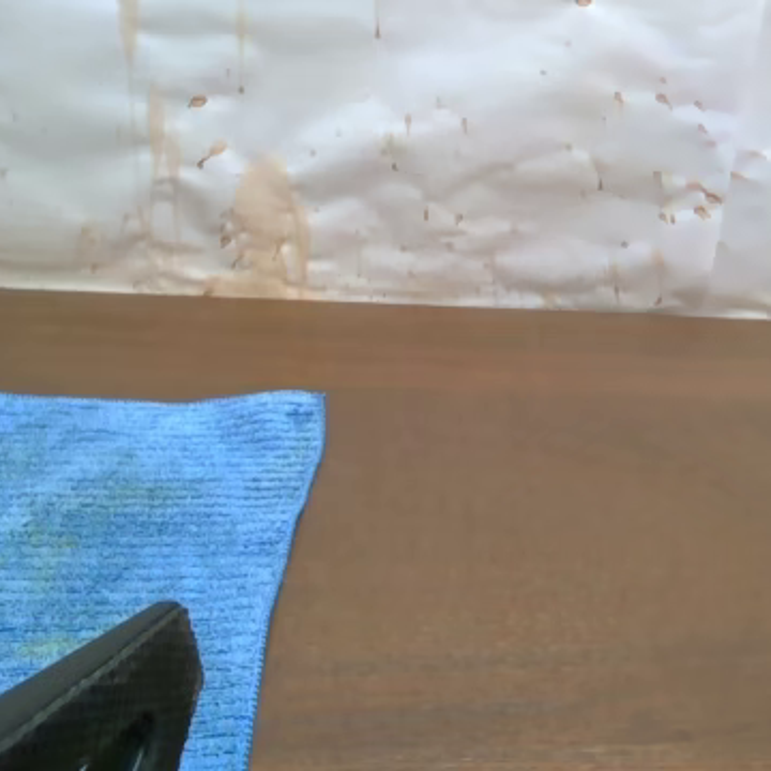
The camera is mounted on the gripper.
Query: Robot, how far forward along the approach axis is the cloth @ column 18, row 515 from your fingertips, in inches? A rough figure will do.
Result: 8
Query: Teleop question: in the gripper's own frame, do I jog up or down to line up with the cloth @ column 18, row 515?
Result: down
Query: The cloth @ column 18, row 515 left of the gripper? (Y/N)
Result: Y
